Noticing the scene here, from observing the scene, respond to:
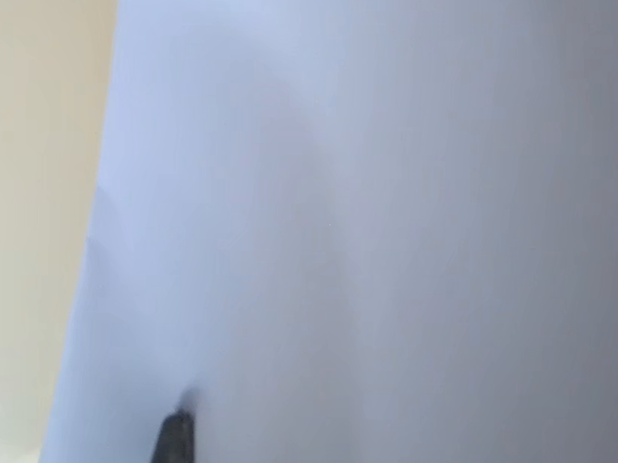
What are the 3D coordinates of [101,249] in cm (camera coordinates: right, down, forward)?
(-3.9, 0.3, 9.0)

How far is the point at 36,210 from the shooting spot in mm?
88

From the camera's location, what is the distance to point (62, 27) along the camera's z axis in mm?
79

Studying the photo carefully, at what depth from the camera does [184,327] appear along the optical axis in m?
0.093

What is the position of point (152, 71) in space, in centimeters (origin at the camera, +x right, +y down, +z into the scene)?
(-2.7, -2.6, 8.1)

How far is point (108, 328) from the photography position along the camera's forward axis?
0.094 m

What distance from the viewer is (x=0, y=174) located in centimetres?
8.5

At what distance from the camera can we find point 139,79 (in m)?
0.081

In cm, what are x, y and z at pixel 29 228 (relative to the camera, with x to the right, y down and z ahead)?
(-5.3, 0.0, 8.9)

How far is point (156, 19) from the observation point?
7.8 cm

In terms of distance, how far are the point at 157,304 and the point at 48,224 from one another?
2.5 cm

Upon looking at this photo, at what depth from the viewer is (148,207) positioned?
87 mm

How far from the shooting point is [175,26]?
7.8 cm
